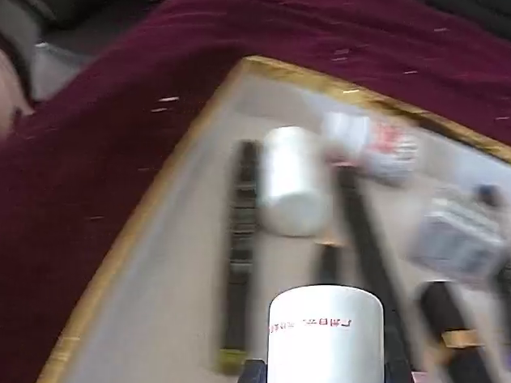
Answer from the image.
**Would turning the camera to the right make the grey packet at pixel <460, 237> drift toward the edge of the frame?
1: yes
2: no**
2

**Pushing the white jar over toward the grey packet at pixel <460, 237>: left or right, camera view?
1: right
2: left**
1

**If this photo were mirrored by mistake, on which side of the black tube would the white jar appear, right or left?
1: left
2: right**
2

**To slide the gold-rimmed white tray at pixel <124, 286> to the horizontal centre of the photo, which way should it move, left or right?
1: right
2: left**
1

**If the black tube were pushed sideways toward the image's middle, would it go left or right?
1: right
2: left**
2

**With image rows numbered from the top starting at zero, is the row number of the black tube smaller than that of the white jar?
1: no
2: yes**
1

